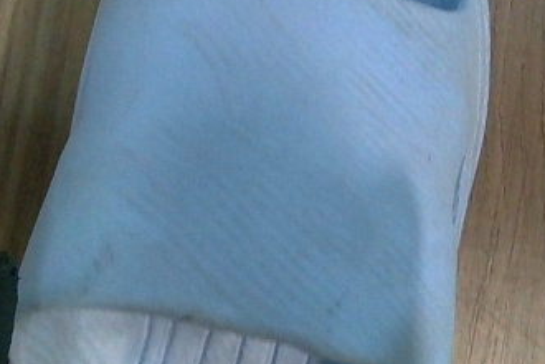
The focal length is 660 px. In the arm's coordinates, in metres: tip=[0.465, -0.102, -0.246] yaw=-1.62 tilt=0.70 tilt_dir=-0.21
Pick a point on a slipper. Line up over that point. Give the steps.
Slipper: at (187, 194)
Spot straight below the gripper: (270, 271)
Gap right in the image ≈ -0.015 m
Gap up in the image ≈ 0.012 m
Image right, in the arm's axes = (cos(yaw), sin(yaw)) = (cos(-1.62), sin(-1.62)) = (-0.049, -0.999)
Image up, in the arm's axes = (-sin(yaw), cos(yaw)) = (0.999, -0.049)
Move = gap right × image right + gap up × image up = -0.015 × (-0.049, -0.999) + 0.012 × (0.999, -0.049) = (0.013, 0.014) m
Target = tip + move = (0.465, -0.102) + (0.013, 0.014) = (0.478, -0.088) m
Distance to move = √(0.013² + 0.014²) = 0.019 m
Lined up before moving (within 0.02 m)? 0.019 < 0.02, so yes
